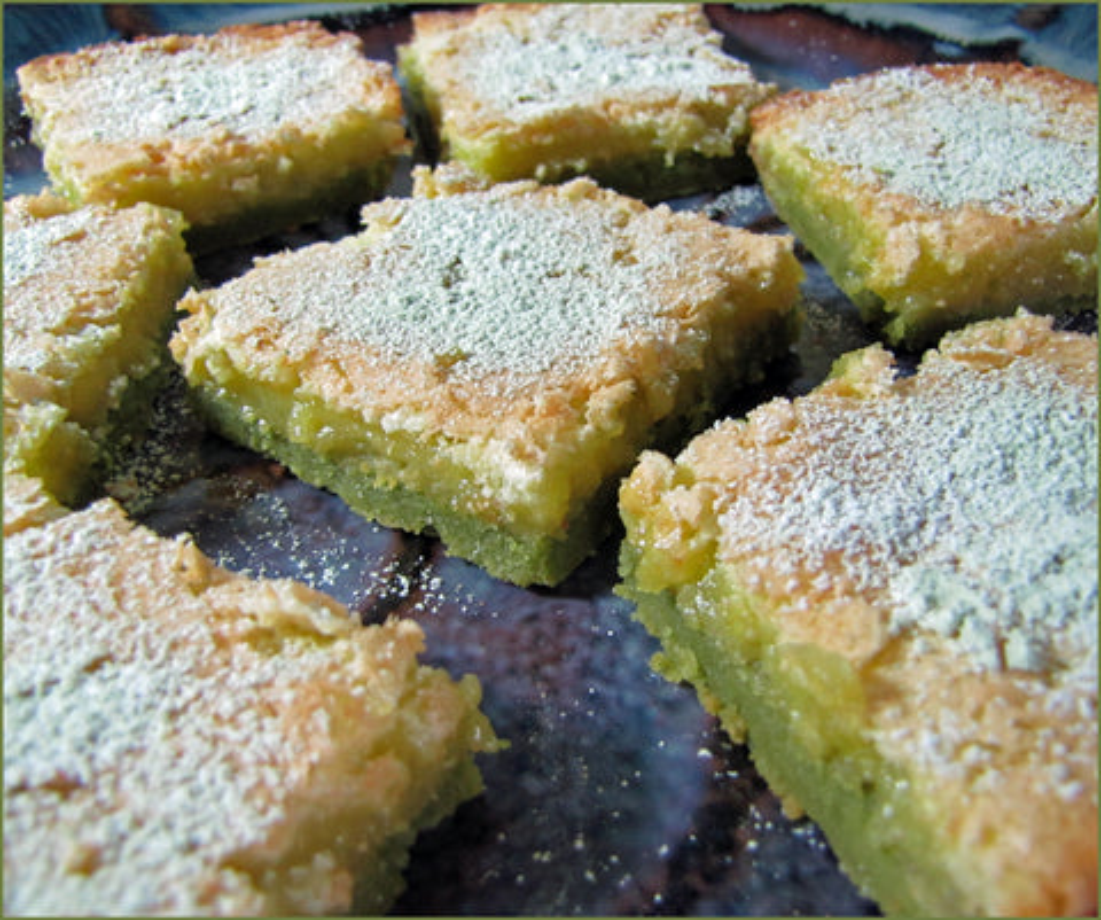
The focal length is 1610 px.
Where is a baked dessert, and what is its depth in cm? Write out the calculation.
Location: (487, 359)
Endpoints: (198, 395), (794, 313)
Size in the image = √((794 - 198)² + (395 - 313)²) = 602 px
Physical size ≈ 6.6 cm
Depth = focal length × physical size / size in the image = 1610 × 6.6 / 602 = 17.7 cm
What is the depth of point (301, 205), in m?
0.216
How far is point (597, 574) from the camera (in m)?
0.171
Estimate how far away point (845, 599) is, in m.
0.147
